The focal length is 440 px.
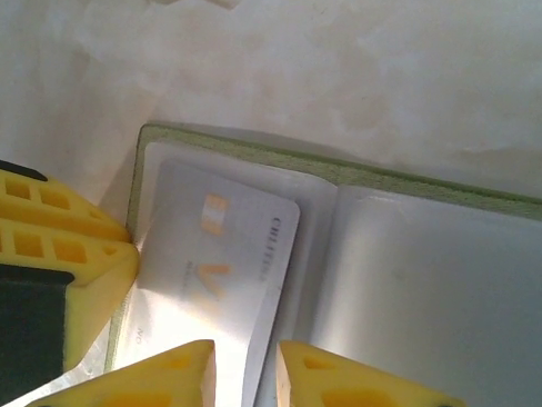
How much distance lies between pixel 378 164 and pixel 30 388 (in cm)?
11.6

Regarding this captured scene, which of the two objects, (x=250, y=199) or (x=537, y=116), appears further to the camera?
(x=250, y=199)

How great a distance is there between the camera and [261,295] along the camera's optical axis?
0.400 feet

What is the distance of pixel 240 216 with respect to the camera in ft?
0.413

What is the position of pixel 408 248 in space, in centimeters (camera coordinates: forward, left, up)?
(11.4, -3.5, -1.1)

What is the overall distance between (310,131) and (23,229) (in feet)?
0.278

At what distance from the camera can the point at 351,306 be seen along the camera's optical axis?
119 millimetres

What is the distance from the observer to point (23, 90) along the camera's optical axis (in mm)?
182

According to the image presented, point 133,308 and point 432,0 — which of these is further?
point 133,308

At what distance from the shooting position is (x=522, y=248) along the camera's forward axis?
0.102m

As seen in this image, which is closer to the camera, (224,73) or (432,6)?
(432,6)

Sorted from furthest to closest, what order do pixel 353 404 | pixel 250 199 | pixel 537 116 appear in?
pixel 250 199 > pixel 537 116 > pixel 353 404

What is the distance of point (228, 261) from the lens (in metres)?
0.127

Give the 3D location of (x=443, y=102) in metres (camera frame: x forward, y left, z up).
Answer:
(0.109, -0.042, 0.025)

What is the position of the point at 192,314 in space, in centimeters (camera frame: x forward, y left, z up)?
(13.5, 2.4, -3.4)

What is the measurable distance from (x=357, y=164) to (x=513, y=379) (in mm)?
62

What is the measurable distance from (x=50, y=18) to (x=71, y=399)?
0.163 metres

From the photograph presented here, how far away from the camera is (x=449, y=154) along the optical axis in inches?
4.29

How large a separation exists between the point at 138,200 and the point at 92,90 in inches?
1.90

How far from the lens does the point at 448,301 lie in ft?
0.360

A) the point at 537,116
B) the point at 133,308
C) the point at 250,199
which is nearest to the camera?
the point at 537,116

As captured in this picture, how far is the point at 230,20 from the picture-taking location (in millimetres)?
135

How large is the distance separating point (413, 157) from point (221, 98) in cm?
6.1
